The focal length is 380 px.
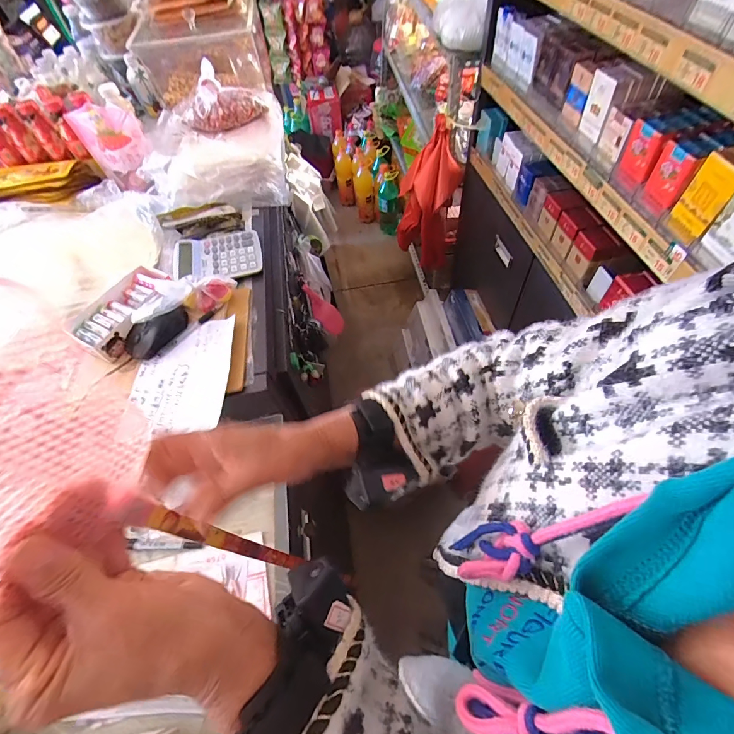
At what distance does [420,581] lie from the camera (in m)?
1.147

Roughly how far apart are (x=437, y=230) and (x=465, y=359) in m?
1.085

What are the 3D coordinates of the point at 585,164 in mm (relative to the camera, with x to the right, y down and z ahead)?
(370, -342, 635)

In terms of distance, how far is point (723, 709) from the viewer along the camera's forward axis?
5.14 inches

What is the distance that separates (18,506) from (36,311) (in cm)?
63.4

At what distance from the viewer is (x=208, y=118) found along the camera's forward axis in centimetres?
84.7

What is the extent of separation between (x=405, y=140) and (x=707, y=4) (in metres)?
1.421

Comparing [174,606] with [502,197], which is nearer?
[174,606]

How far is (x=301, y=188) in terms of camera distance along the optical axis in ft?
3.869

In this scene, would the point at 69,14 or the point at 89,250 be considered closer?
the point at 89,250

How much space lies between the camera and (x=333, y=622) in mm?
233

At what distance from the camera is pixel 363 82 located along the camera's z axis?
7.560ft

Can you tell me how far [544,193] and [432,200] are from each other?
398 mm

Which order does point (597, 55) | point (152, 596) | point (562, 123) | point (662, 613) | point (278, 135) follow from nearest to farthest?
point (662, 613)
point (152, 596)
point (597, 55)
point (562, 123)
point (278, 135)

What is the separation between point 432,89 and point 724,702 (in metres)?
1.802

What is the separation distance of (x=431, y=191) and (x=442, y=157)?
0.094 meters

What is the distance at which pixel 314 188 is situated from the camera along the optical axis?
128.8 centimetres

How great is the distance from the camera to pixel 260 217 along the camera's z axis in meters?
0.789

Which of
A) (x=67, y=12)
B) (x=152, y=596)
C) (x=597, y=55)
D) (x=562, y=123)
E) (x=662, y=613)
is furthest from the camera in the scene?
(x=67, y=12)

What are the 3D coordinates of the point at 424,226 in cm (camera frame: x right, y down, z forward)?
(18.2, -44.8, 119.4)

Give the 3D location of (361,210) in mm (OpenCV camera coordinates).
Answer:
(-33, -855, 2056)

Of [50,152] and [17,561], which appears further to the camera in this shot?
[50,152]

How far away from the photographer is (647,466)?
18.7 cm
